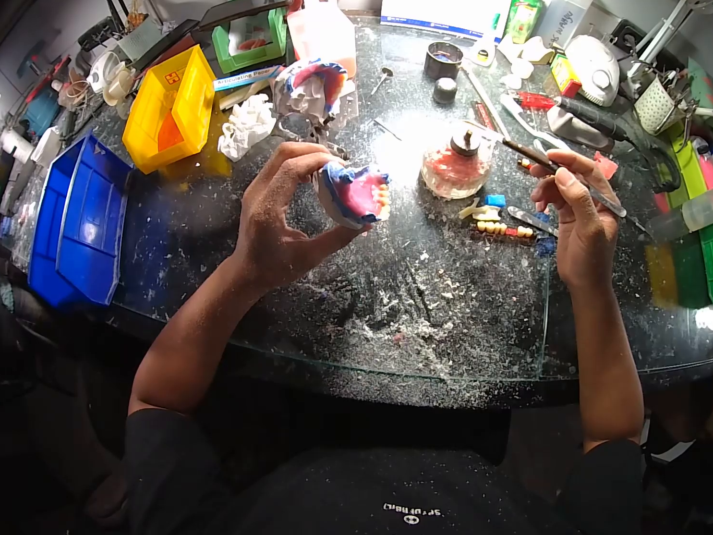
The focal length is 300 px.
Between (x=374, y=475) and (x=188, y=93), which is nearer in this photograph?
(x=374, y=475)

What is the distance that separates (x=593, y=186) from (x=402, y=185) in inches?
7.95

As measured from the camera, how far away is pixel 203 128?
1.130 feet

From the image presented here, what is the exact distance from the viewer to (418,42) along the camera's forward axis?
1.217 ft

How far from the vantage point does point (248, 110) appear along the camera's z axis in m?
0.328

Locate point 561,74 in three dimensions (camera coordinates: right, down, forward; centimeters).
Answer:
(33.1, -32.7, 32.2)

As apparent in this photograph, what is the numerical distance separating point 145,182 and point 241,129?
181 mm

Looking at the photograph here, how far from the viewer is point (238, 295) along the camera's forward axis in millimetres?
243

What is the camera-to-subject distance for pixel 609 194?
0.179 metres

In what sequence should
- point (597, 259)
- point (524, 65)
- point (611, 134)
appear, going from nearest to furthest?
point (597, 259)
point (611, 134)
point (524, 65)

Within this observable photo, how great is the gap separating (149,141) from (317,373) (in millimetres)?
381

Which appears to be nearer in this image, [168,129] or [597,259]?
[597,259]

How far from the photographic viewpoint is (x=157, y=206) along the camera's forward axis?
334 millimetres

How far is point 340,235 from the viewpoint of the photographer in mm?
242

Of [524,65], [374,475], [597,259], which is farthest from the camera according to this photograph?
[524,65]

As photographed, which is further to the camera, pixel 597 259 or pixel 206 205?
pixel 206 205

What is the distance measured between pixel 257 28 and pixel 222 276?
1.486 feet

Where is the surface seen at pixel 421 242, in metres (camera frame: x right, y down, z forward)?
(0.067, -0.026, 0.303)

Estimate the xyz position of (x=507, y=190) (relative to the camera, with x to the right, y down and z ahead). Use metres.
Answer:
(0.178, -0.093, 0.310)

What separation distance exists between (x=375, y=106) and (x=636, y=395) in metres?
0.475

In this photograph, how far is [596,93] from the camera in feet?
1.016

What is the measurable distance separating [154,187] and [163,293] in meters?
0.157

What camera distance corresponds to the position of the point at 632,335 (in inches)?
10.20
